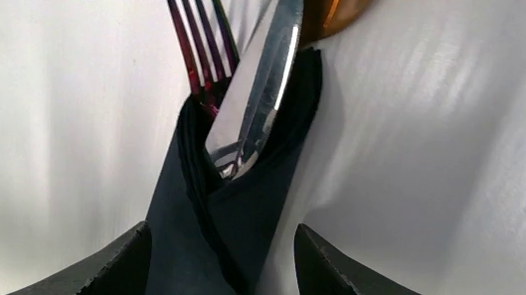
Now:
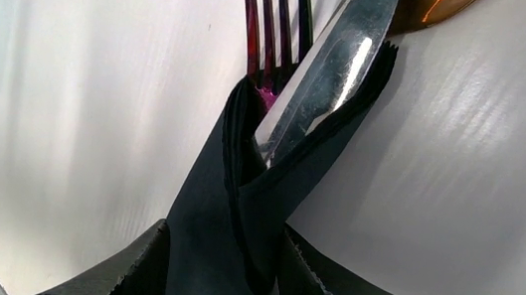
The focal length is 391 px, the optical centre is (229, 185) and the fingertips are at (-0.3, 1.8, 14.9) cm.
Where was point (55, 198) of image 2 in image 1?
[39, 228]
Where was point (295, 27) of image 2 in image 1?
[222, 49]
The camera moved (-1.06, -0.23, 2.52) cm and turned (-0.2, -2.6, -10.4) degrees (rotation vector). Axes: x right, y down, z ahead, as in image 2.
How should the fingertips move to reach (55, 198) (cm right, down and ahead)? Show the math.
Same point in image 1: (39, 228)
Lens distortion: small
With the camera's turn undone = (39, 228) rotated by (0.2, 2.6, 10.4) degrees = (56, 193)
Parallax in y = 193 - 198 = -5 px, too small to triangulate
Depth ~ 25.4 cm
Right of the camera = (x - centre x) * depth / focal length = (55 - 229) * 25.4 / 391 = -11.3 cm
Down from the camera = (y - centre y) * depth / focal length = (198 - 185) * 25.4 / 391 = 0.8 cm
From the fingertips = (right, down, depth) - fingertips = (-11.3, 0.8, 25.4) - (-0.3, 1.8, 14.9) = (-11.0, -1.0, 10.5) cm
Between the fingers? no
